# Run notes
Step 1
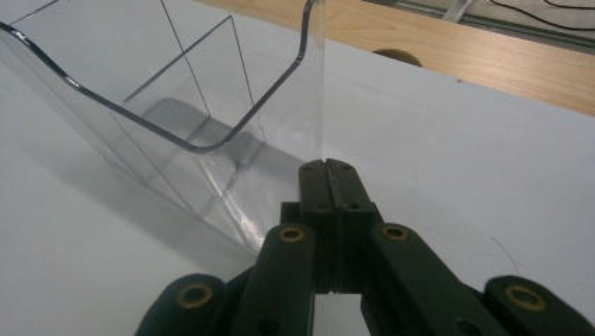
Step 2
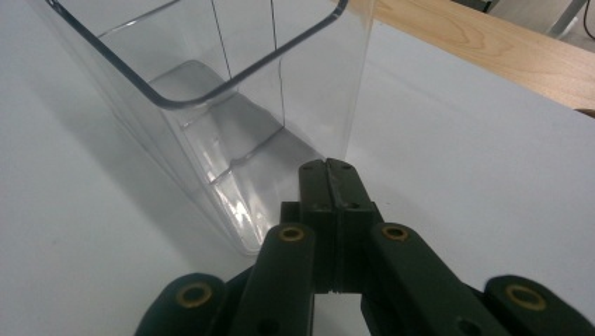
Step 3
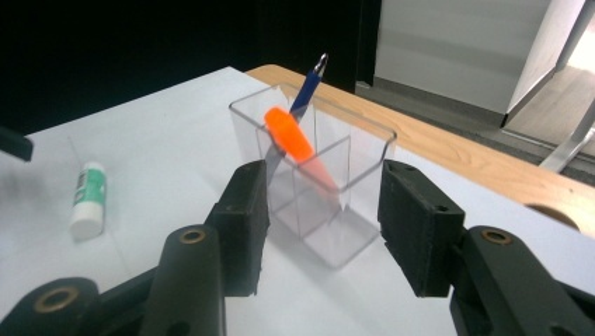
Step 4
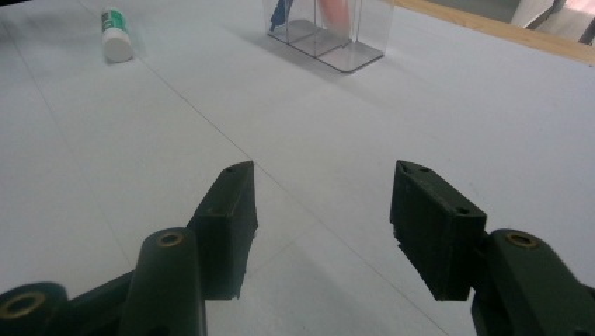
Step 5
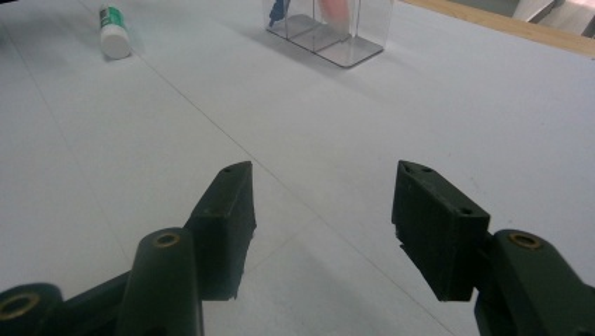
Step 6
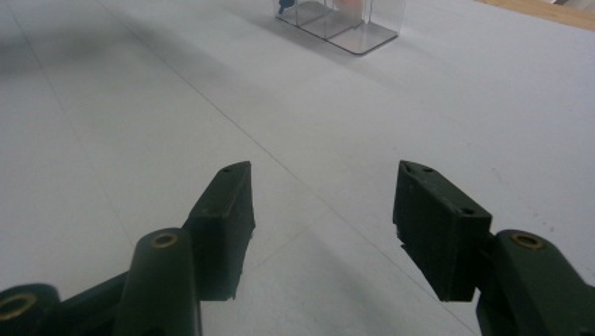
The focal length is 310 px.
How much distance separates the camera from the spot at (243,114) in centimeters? 22 centimetres
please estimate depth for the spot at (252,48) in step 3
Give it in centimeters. 124 centimetres
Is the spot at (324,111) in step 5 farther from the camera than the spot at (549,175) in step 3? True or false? False
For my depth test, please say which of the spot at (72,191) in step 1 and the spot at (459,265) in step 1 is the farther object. The spot at (72,191) in step 1
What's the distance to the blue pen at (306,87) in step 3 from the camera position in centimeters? 25 centimetres
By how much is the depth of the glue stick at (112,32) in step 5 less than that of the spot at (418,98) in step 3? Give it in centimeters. 142 centimetres
